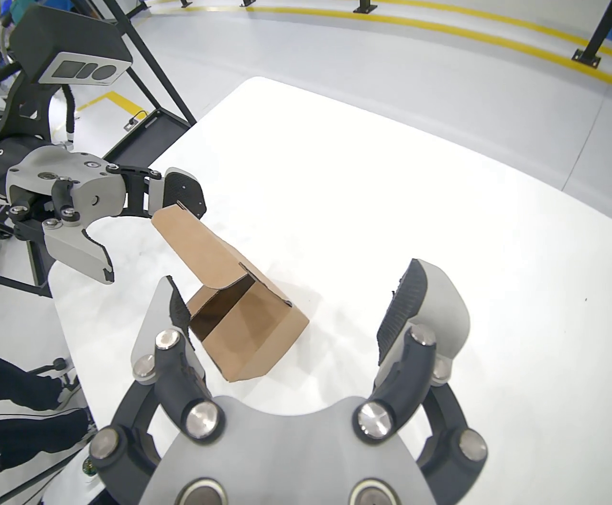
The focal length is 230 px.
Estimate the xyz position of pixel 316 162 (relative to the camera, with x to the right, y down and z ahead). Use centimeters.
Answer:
(3.1, -14.4, 35.3)

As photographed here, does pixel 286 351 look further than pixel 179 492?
Yes

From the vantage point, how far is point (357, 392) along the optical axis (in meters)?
0.228

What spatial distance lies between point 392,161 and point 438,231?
0.395ft

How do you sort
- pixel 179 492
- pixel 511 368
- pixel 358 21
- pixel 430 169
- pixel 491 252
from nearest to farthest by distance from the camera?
pixel 179 492
pixel 511 368
pixel 491 252
pixel 430 169
pixel 358 21

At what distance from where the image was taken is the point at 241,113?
1.492ft

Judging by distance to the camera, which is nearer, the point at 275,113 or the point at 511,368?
the point at 511,368

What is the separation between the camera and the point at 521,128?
3.130ft

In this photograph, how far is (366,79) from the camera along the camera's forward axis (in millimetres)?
1332

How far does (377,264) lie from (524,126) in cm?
132.1

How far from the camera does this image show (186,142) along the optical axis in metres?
0.460

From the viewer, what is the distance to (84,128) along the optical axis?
6.466ft

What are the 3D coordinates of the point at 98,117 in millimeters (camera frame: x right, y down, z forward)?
(-1777, -1283, 1994)

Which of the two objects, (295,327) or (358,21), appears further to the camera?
(358,21)

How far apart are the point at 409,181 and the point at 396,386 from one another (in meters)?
0.297

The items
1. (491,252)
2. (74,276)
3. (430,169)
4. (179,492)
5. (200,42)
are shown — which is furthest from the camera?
(200,42)

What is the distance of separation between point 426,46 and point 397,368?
6.546 feet

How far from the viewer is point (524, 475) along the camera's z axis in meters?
0.171

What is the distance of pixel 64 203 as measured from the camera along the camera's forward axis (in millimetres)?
152

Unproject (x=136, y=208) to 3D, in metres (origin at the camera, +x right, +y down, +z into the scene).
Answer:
(-0.149, -0.047, 0.217)

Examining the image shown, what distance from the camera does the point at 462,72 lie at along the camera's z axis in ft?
3.820

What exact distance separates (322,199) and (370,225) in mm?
77

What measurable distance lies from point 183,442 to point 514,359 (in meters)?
0.276
